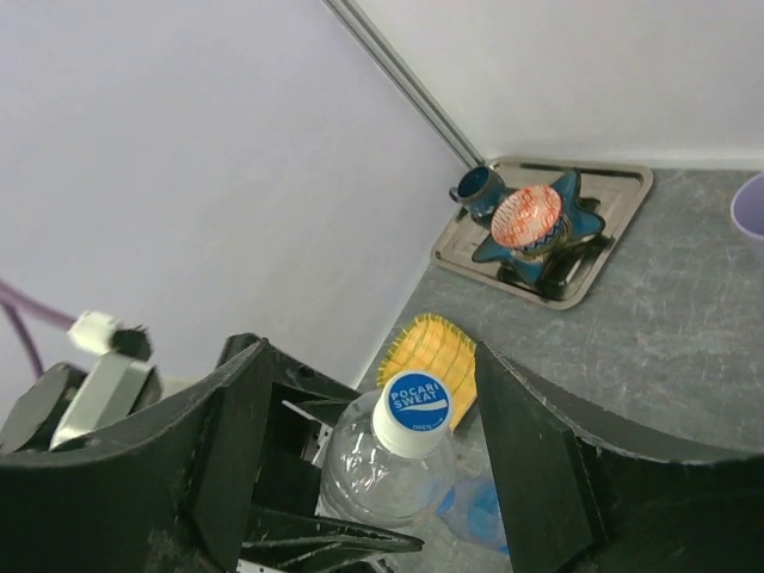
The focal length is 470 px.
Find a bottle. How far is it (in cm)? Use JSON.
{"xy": [388, 462], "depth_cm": 20.5}
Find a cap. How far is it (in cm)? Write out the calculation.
Position in the image: (412, 414)
Endpoints: (391, 450), (434, 377)
Apparent span = sqrt((434 - 391)**2 + (450 - 377)**2) = 85 px
True span ~ 3.4 cm
Distance = focal length * true span / apparent span = 470 * 3.4 / 85 = 18.8 cm
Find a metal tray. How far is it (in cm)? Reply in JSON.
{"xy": [614, 190], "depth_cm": 72.0}
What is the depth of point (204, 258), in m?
0.76
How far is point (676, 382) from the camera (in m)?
0.53
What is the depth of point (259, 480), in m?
0.26
